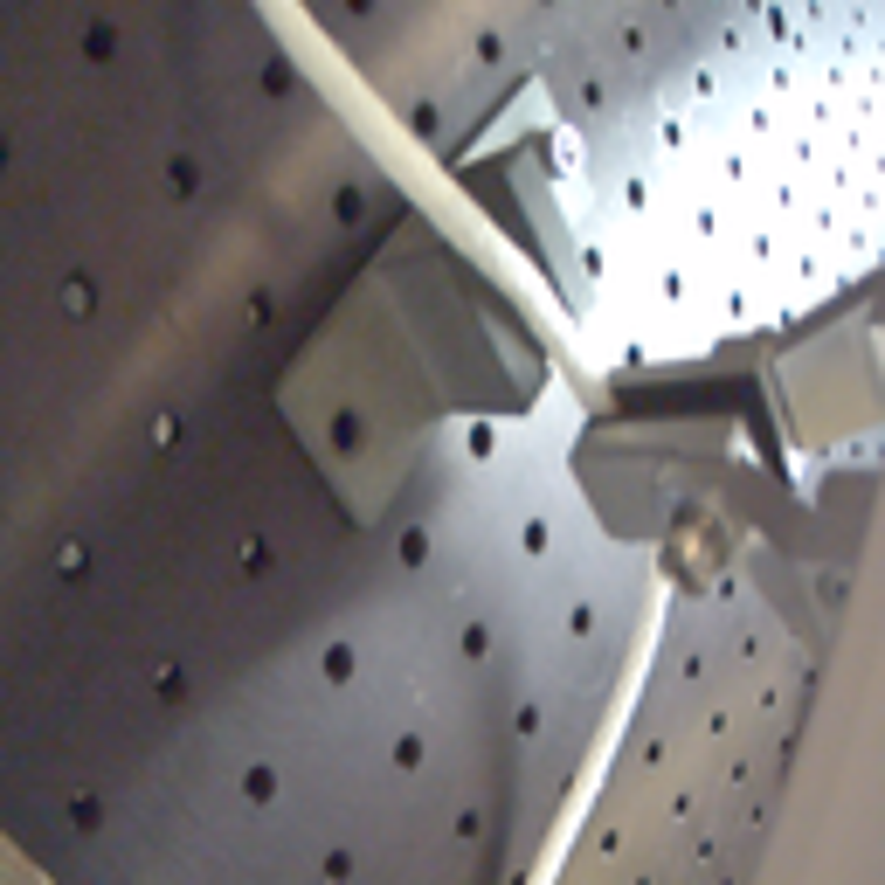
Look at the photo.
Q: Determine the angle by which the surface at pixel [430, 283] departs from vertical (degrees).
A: 1°
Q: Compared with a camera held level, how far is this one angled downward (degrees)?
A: 55°
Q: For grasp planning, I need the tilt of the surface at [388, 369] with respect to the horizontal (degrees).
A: 1°
